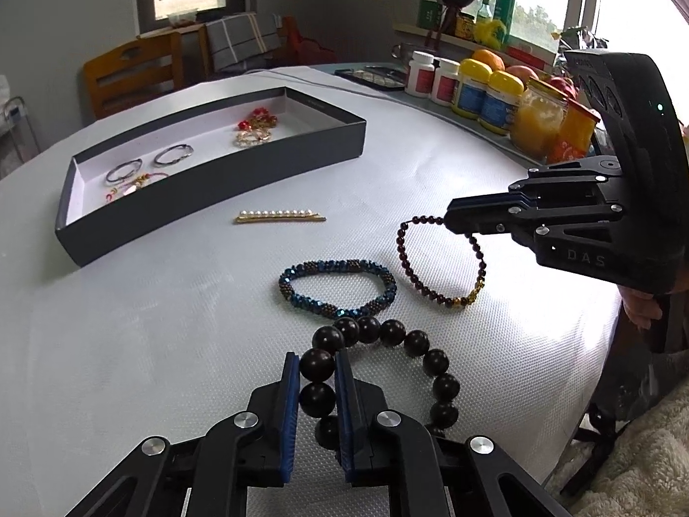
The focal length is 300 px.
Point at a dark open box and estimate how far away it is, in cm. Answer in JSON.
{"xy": [200, 193], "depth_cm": 22.6}
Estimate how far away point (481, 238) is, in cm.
22.7
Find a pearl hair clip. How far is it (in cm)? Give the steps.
Position in the image: (279, 216)
Edges: (235, 217), (321, 215)
Size in pixels = sqrt((321 - 235)**2 + (217 - 215)**2) = 86 px
Real size ~ 6.7 cm
Distance = focal length * real size / size in pixels = 300 * 6.7 / 86 = 23.4 cm
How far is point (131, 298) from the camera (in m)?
0.180
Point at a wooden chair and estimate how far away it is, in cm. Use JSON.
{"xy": [131, 79], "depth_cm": 82.5}
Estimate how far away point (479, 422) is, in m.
0.135
